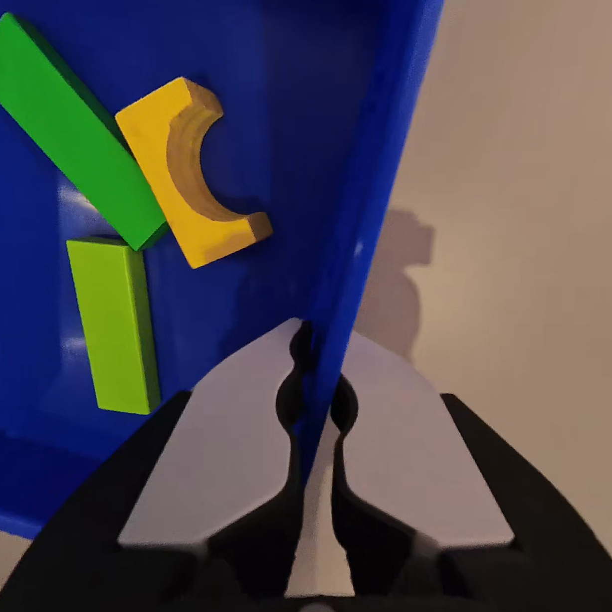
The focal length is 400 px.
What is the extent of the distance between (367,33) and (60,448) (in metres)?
0.269

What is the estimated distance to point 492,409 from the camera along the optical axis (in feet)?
0.651

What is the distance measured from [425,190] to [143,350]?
153 mm

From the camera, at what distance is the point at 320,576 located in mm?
254

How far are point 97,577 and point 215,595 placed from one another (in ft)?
0.061

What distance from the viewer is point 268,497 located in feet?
0.222

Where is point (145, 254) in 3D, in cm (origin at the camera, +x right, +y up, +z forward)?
(-7.7, 2.3, 20.2)

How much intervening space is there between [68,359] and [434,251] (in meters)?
0.202

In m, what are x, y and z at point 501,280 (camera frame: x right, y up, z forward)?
(0.089, 0.010, 0.180)

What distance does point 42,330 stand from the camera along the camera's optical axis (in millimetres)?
224

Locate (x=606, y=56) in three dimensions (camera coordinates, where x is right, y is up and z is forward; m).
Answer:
(0.110, 0.089, 0.152)

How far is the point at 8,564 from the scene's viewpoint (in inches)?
11.97

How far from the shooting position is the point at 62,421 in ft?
0.781

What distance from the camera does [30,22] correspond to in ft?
0.593

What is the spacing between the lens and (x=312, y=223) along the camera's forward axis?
0.184 metres

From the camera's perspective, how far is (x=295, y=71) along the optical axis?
17.0 centimetres
